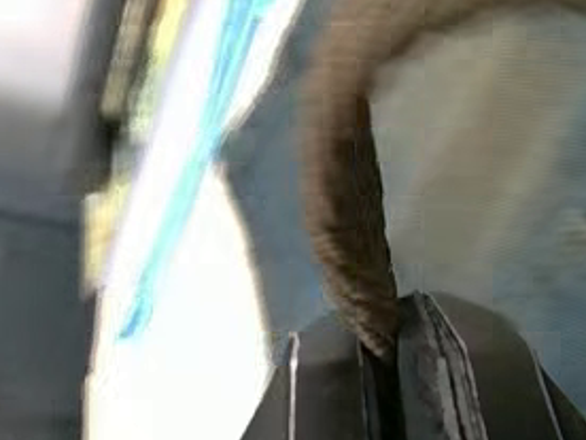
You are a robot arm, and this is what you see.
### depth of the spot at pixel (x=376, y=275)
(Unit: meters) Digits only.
0.077

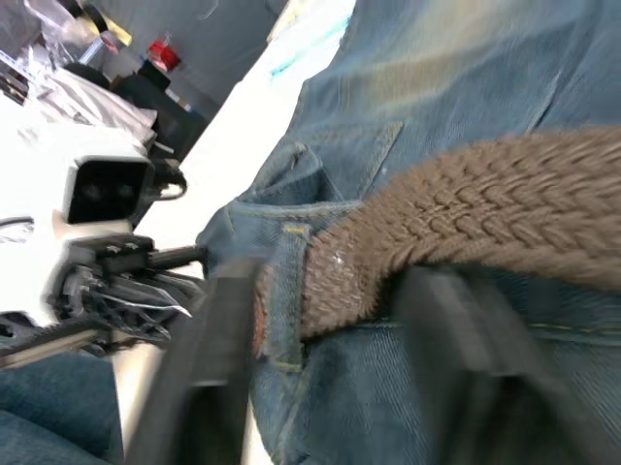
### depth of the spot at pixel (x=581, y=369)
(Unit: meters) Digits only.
0.084

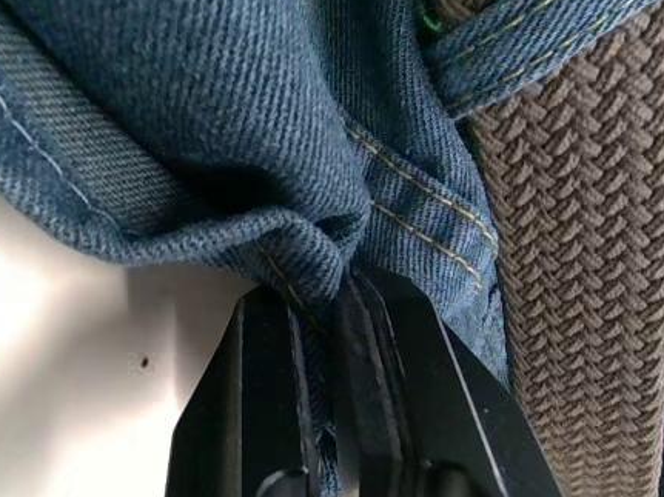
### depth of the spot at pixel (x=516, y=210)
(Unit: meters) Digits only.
0.109

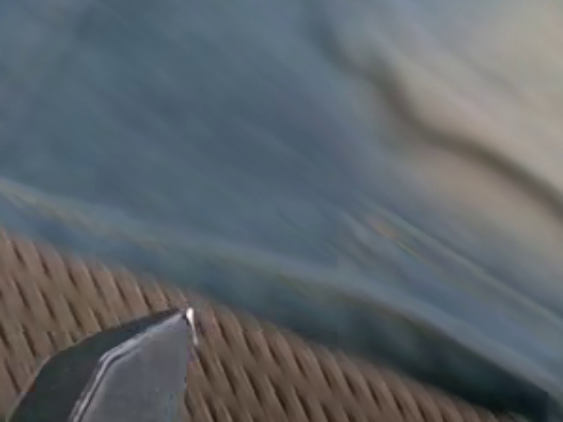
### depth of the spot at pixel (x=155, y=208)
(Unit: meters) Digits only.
0.194

